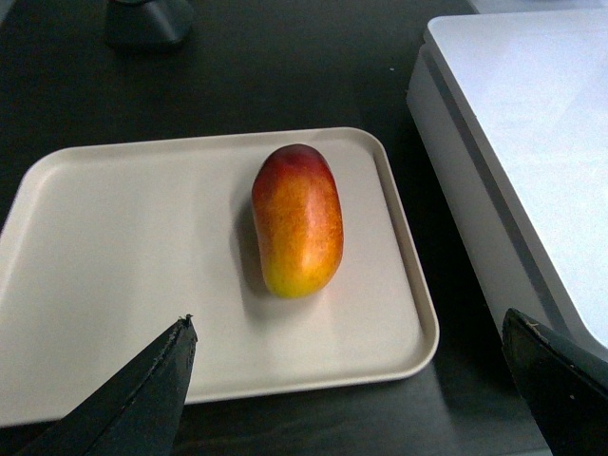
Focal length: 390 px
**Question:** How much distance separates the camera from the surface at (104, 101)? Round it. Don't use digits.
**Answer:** Thirty-eight centimetres

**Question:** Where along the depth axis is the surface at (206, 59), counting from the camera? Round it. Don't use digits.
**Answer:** Forty-two centimetres

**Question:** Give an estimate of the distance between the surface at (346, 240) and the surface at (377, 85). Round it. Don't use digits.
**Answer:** Twenty centimetres

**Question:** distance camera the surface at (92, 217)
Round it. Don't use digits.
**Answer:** Thirty centimetres

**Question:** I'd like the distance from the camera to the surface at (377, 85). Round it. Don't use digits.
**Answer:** Forty centimetres

